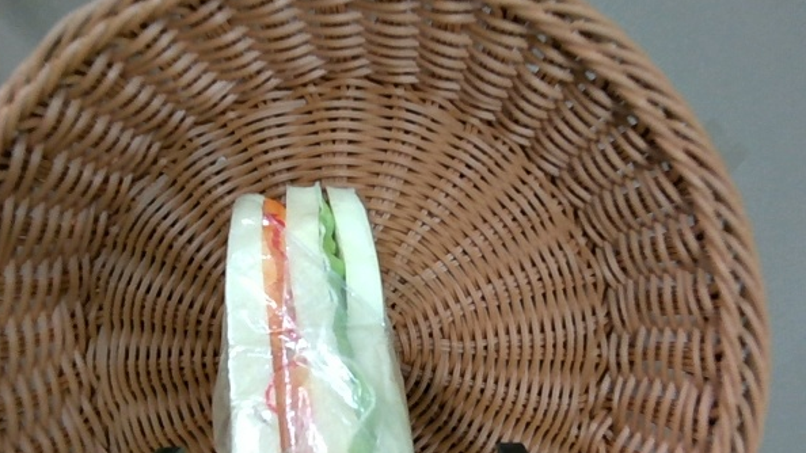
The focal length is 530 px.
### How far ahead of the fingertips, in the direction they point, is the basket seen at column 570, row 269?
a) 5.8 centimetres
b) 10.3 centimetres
a) 5.8 centimetres

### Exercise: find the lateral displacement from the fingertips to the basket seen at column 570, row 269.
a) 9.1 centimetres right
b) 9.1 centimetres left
a) 9.1 centimetres right

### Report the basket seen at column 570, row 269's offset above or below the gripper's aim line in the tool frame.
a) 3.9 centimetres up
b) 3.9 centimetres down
a) 3.9 centimetres up

